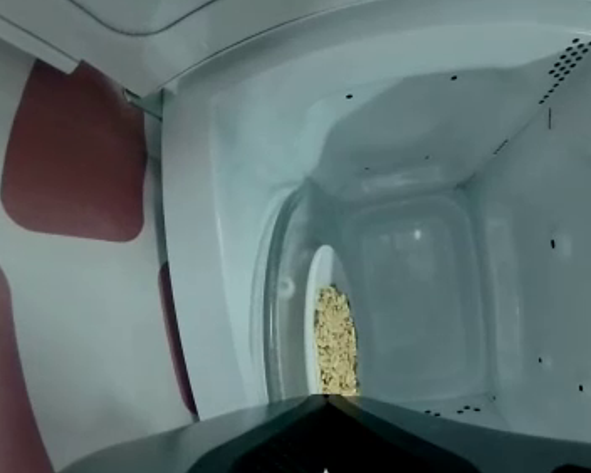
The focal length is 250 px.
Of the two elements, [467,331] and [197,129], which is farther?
[467,331]

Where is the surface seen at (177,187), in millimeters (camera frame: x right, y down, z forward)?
(-49, -21, 103)

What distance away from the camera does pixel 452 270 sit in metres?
0.279

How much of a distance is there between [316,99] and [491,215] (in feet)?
0.757

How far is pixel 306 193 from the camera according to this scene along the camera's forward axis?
0.629 feet

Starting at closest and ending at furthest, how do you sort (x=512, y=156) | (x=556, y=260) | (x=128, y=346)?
(x=128, y=346)
(x=556, y=260)
(x=512, y=156)

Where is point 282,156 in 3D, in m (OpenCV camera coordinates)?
(-0.008, -0.051, 0.160)

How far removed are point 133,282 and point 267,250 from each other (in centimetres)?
6.3

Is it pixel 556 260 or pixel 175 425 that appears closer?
pixel 175 425

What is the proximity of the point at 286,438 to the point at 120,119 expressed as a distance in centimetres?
15.0

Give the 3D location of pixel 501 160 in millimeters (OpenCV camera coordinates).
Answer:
(181, -74, 184)

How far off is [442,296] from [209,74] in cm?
32.0

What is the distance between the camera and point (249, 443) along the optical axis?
0.191ft

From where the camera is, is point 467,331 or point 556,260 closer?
point 556,260

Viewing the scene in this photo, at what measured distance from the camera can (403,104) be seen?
14.6cm

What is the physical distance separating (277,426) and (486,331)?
302 mm

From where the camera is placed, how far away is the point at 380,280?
0.310 m

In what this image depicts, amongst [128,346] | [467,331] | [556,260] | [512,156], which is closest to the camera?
[128,346]

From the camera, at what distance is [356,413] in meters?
0.075

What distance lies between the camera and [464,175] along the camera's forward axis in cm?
24.4

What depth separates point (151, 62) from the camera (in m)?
0.084

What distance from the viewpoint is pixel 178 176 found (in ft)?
0.338

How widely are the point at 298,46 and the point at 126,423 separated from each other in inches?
6.29
